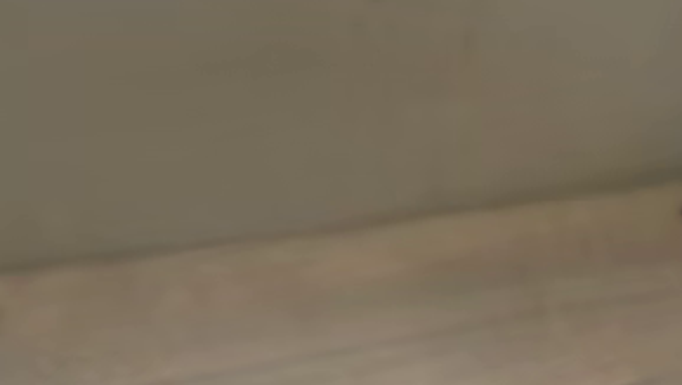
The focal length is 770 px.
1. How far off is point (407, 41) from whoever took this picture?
Looks like 67cm.
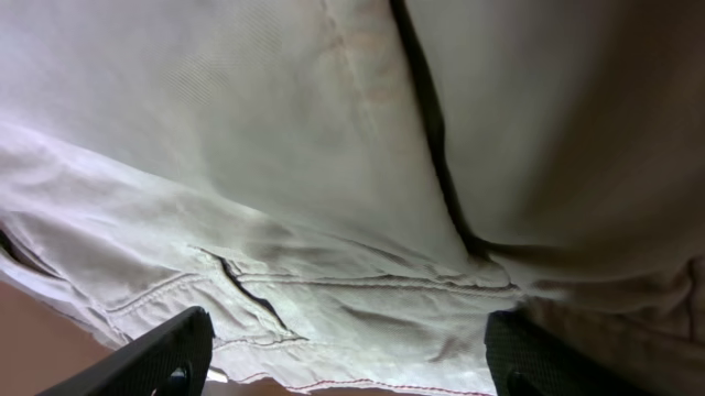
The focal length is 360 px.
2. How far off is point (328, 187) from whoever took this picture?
Looks like 9cm.
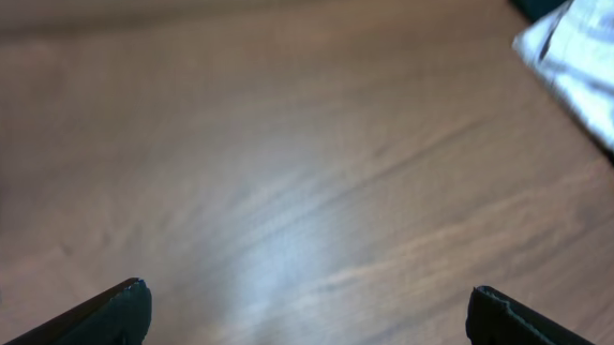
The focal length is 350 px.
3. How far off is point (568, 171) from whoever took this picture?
Looks like 49cm.
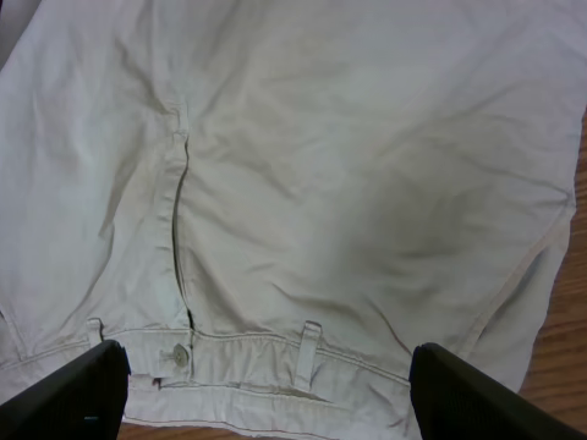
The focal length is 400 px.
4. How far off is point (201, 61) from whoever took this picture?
Looks like 30cm.
